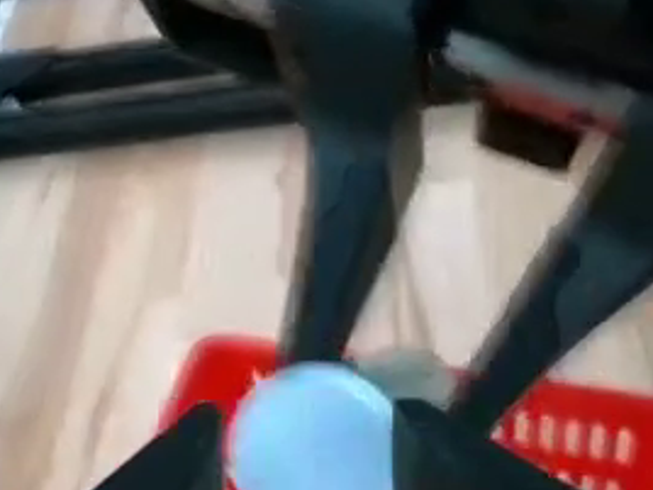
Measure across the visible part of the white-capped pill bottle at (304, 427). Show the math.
True span: about 2.0 cm
Edge pixels: (242, 402), (391, 463)
Span in pixels = sqrt((391 - 242)^2 + (463 - 402)^2) = 161 px
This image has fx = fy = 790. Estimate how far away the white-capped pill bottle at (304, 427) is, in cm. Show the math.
Depth = focal length * true span / span in pixels = 790 * 2.0 / 161 = 9.8 cm
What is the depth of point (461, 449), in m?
0.087
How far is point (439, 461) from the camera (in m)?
0.085
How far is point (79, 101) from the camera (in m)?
0.441
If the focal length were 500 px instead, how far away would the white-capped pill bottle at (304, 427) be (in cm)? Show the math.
Depth = focal length * true span / span in pixels = 500 * 2.0 / 161 = 6.2 cm
